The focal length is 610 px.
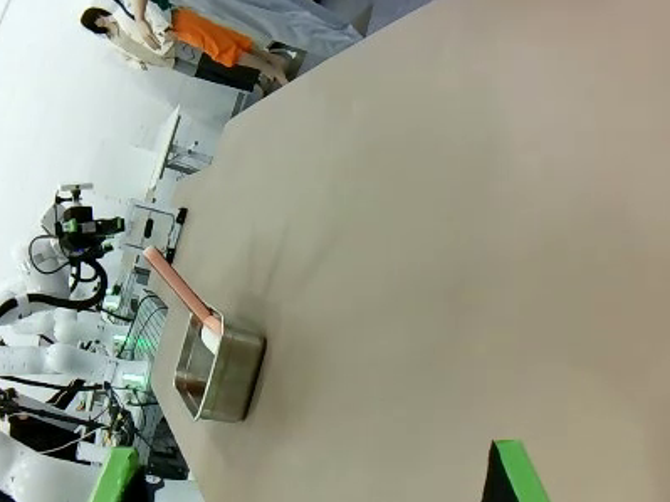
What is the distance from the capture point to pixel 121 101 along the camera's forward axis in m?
4.800

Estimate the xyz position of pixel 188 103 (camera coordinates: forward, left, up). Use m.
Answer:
(5.073, 1.254, 1.290)

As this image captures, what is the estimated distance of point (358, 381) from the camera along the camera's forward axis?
0.474 meters

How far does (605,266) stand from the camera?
287 mm

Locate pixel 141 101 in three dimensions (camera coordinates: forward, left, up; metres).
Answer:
(4.885, 1.622, 1.283)

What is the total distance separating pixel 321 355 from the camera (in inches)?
21.50

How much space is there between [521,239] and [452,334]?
0.078 m

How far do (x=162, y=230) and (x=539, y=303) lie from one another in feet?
8.326

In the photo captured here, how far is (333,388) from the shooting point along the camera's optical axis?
50.5 centimetres

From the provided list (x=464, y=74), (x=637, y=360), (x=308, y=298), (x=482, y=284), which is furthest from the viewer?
(x=308, y=298)

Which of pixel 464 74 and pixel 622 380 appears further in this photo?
pixel 464 74

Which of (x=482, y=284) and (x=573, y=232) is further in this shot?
(x=482, y=284)

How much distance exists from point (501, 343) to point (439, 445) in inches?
3.00

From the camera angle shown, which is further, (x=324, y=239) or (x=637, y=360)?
(x=324, y=239)

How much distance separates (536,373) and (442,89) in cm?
27.3

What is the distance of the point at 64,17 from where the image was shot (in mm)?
4541

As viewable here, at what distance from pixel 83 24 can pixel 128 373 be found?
3242 millimetres

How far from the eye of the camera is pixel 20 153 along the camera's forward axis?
4.387m

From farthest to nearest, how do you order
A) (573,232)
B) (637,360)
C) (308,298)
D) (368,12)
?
1. (368,12)
2. (308,298)
3. (573,232)
4. (637,360)

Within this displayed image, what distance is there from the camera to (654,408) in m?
0.234

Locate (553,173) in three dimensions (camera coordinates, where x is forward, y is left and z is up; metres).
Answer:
(0.343, -0.129, 0.047)

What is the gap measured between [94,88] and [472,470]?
5051 mm

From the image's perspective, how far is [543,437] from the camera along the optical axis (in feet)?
0.944
